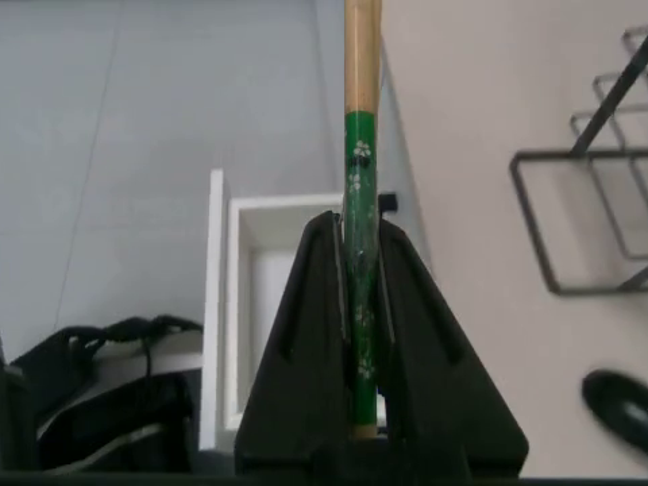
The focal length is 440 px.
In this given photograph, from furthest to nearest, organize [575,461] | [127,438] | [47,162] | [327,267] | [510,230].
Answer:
[47,162] → [127,438] → [510,230] → [575,461] → [327,267]

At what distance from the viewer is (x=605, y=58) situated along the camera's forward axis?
1.544ft

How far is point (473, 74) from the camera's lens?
433 mm

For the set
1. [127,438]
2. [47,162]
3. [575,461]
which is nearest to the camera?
[575,461]

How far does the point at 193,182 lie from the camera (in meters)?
1.338

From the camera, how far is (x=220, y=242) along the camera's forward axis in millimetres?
611

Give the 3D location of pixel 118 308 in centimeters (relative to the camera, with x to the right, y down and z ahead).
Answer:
(-55.6, 17.6, 119.7)

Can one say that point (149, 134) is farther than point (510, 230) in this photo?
Yes

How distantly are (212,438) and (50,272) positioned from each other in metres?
1.002

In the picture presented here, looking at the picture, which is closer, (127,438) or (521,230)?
(521,230)

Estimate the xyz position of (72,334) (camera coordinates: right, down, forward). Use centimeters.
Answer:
(-48.7, 17.6, 85.6)

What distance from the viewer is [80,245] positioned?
4.205 feet

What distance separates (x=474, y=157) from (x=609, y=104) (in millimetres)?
104

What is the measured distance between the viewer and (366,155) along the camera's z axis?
0.112 m

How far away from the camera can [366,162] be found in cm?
11.2

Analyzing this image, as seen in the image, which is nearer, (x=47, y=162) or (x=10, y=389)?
(x=10, y=389)

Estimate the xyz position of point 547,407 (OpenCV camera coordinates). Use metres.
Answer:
(0.149, 0.109, 0.296)

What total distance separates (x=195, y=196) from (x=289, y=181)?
28.5 cm

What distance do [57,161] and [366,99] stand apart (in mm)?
1565

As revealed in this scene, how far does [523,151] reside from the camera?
39.3 cm

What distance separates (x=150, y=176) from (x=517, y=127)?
1190 millimetres

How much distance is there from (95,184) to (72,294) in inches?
13.92

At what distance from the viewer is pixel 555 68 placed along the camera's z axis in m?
0.453
